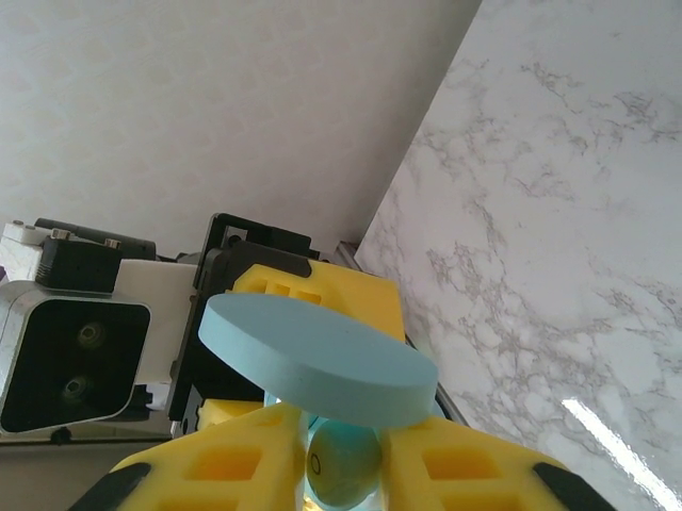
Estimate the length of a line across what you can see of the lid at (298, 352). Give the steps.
Real size ~ 5.4 cm
Endpoints: (202, 315), (432, 405)
Size in the image = sqrt((432 - 202)**2 + (405 - 315)**2) = 247 px
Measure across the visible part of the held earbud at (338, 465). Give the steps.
Real size ~ 1.5 cm
Endpoints: (307, 463), (379, 468)
Size in the image = sqrt((379 - 307)**2 + (468 - 463)**2) = 72 px
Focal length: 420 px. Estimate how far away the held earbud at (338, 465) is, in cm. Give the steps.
Depth = focal length * real size / size in the image = 420 * 1.5 / 72 = 8.8 cm
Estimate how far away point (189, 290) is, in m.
0.180
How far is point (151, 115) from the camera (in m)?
0.575
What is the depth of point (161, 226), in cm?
67.0
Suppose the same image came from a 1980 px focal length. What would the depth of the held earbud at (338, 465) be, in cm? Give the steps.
Depth = focal length * real size / size in the image = 1980 * 1.5 / 72 = 41.2 cm
